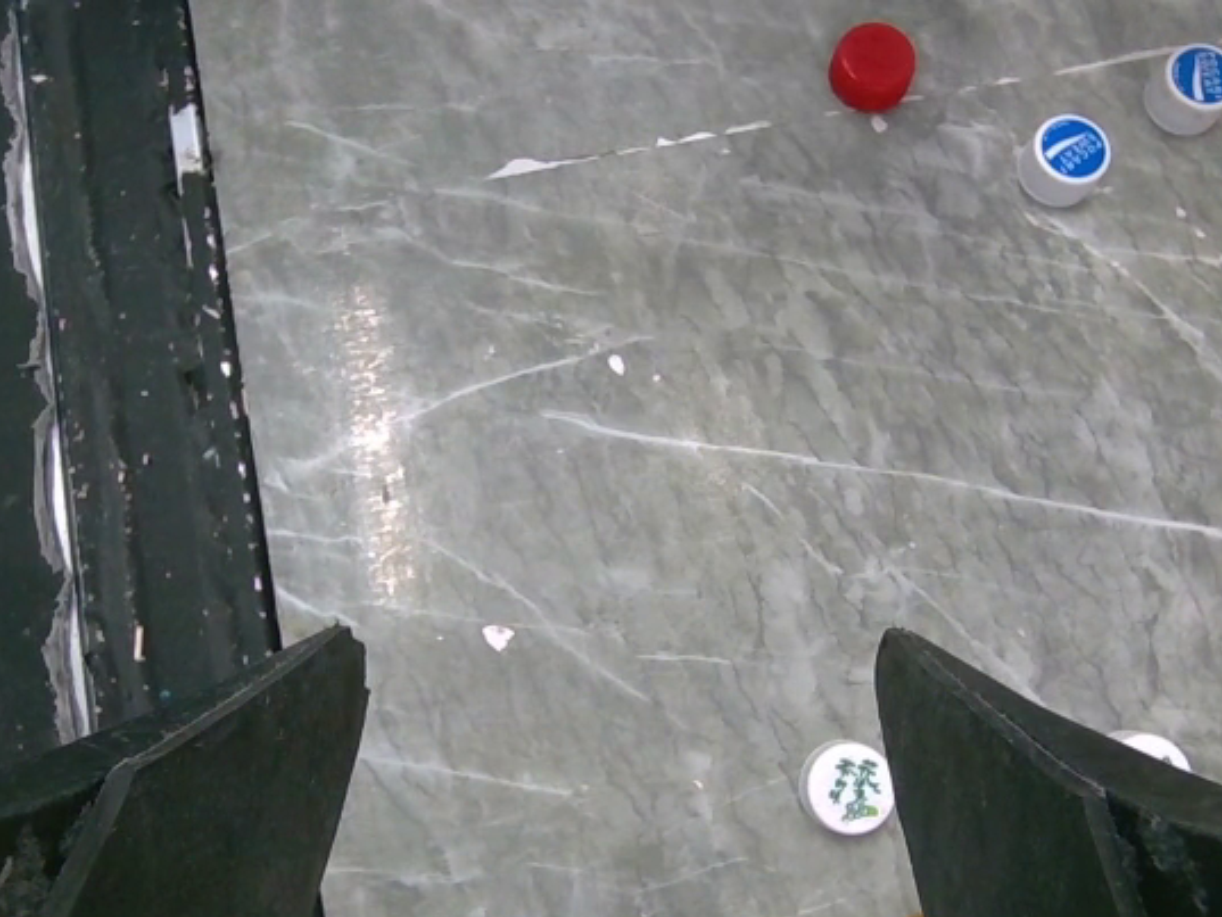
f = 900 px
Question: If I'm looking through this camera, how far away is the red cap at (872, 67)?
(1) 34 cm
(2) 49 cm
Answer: 1

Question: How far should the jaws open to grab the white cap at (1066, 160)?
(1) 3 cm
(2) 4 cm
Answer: 1

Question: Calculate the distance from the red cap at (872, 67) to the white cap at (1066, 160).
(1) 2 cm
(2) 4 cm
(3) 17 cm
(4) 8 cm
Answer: 4

